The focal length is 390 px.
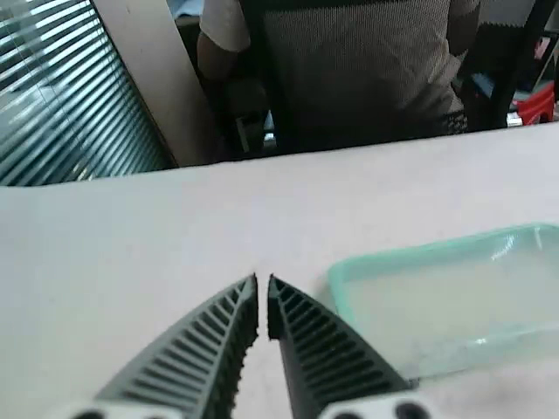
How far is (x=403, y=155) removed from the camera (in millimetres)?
527

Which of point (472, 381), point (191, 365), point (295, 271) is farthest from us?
point (295, 271)

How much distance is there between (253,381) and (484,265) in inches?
8.91

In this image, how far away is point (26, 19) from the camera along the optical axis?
761mm

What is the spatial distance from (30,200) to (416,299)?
0.61 meters

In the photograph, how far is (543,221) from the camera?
0.39m

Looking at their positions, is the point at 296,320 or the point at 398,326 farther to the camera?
the point at 398,326

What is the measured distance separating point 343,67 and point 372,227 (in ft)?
1.25

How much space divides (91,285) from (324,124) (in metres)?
0.53

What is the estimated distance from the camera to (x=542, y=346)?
0.29m

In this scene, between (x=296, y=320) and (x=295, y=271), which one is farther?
(x=295, y=271)

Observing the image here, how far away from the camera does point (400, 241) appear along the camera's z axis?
402 mm

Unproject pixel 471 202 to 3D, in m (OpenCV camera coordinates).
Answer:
(0.206, -0.007, 0.429)

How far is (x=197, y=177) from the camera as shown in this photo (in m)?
0.59

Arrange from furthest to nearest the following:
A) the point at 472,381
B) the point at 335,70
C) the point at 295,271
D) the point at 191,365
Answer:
the point at 335,70 → the point at 295,271 → the point at 472,381 → the point at 191,365

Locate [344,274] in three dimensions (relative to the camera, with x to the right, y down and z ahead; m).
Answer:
(0.061, 0.062, 0.378)

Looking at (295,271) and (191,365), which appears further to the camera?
(295,271)

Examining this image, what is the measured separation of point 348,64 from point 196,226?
406 mm

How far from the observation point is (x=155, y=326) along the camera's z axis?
0.37 m

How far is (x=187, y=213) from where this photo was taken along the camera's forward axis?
0.52 metres

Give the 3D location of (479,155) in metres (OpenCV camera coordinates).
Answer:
(0.249, -0.067, 0.497)

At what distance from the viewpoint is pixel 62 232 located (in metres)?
0.55

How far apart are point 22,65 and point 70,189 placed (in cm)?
29.4
